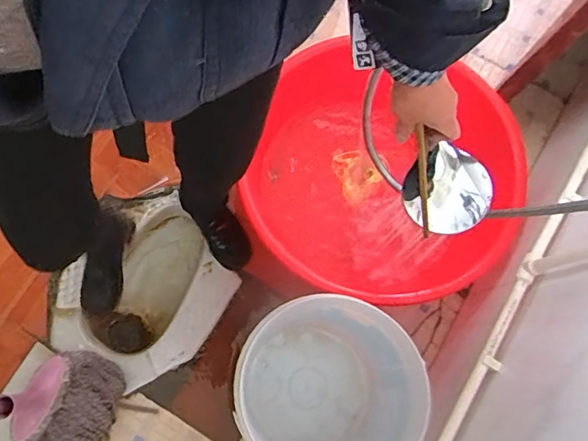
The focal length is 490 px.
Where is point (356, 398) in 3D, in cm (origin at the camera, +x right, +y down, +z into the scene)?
(13.2, 38.5, 107.7)

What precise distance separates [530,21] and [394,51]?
1182 millimetres

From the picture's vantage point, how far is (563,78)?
51.01 inches

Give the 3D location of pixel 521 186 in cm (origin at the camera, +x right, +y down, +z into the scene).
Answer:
(47.8, -6.9, 113.2)

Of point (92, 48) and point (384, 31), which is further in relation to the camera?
point (384, 31)

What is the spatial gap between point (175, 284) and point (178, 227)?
14.7cm

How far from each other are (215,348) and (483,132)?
30.49 inches

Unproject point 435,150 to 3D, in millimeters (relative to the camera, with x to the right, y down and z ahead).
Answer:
(160, -80, 600)

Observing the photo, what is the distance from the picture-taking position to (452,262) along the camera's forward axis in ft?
3.73

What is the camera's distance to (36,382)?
941mm

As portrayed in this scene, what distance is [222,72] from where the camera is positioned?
0.24 metres

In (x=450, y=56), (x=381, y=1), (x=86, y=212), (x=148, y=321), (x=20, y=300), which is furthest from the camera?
(x=148, y=321)

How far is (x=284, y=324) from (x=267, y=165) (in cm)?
37.4

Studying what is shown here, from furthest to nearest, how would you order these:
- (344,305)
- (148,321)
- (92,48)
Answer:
(148,321)
(344,305)
(92,48)

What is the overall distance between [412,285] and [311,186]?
0.32 meters

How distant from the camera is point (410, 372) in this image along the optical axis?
2.850 ft

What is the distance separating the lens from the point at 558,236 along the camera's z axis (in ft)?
3.13

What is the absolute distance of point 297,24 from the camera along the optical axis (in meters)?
0.23

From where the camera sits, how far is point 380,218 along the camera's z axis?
1200 millimetres

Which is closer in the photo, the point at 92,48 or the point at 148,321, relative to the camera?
the point at 92,48

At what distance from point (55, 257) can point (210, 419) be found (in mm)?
586

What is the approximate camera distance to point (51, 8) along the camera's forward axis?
0.489 feet
